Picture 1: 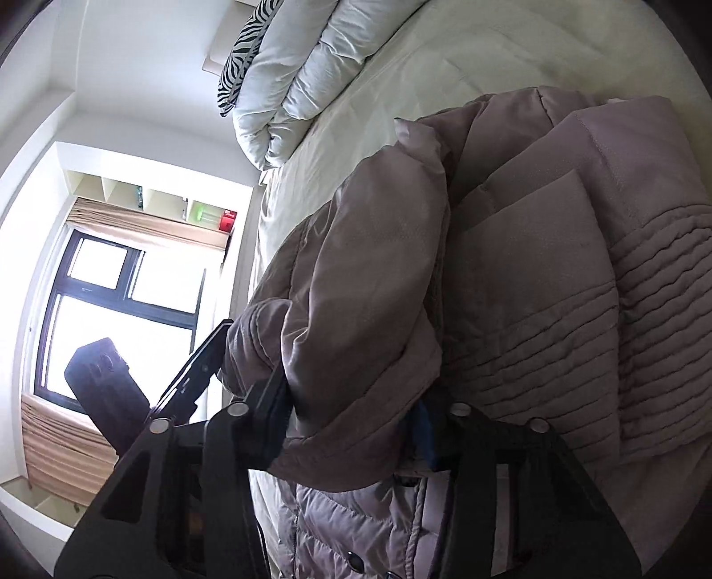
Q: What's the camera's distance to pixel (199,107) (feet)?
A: ~4.7 feet
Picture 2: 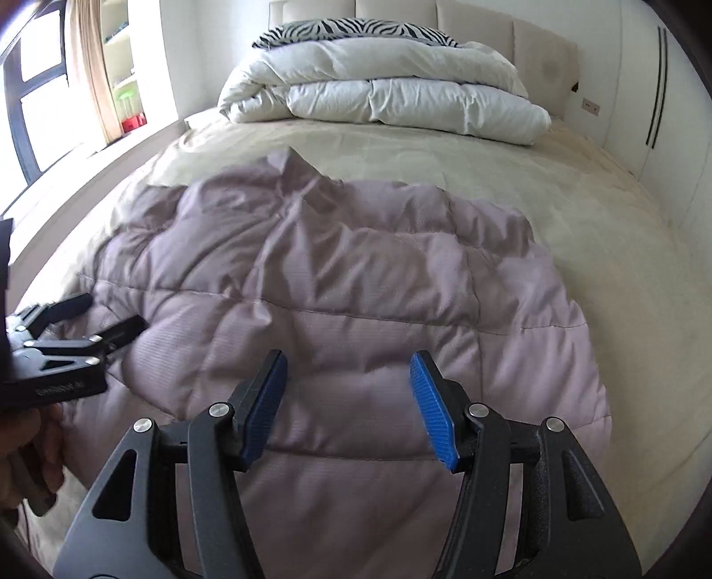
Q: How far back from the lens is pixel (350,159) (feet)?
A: ~1.5 feet
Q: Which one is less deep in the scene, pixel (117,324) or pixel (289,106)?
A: pixel (117,324)
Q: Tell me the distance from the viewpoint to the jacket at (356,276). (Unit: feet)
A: ~0.5 feet
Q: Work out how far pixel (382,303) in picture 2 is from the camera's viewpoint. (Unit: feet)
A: ~0.5 feet
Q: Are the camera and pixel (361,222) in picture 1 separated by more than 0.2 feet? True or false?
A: true
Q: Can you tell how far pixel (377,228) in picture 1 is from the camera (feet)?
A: ~0.4 feet
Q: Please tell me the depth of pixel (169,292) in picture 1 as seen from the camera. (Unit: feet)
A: ~6.8 feet
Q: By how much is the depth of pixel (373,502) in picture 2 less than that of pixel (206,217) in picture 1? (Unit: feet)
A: 6.6 feet
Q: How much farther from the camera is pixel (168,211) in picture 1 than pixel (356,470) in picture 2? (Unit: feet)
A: 6.1 feet
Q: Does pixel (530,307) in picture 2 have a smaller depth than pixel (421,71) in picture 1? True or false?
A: true
